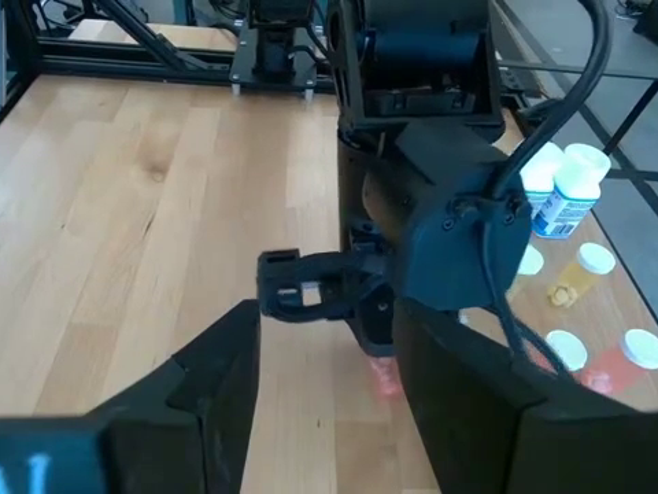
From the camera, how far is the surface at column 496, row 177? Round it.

about 19cm

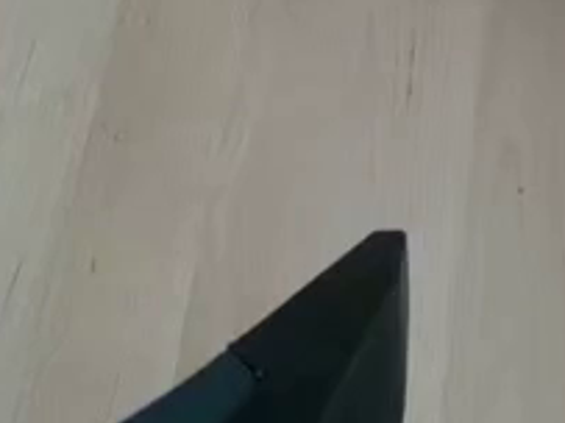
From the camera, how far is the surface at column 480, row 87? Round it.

about 35cm

